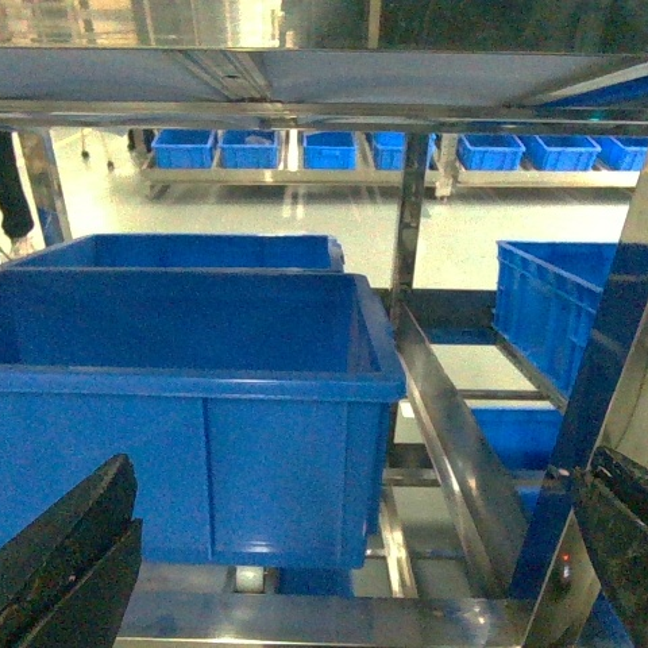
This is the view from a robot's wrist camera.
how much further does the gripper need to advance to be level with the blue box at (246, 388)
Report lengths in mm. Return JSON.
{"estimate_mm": 208}
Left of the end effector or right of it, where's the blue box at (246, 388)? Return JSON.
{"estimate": "left"}
